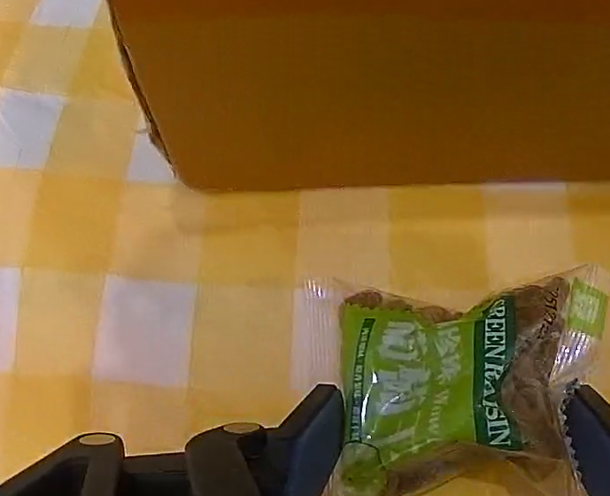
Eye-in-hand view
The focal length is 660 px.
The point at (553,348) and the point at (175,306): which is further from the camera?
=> point at (175,306)
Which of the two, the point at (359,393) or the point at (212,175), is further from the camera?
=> point at (212,175)
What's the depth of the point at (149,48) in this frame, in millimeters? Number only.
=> 139
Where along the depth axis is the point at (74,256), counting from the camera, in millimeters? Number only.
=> 198
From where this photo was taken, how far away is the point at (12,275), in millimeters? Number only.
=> 196
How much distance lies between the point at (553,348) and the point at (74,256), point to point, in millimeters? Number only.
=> 141
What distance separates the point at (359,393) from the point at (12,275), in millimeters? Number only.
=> 119
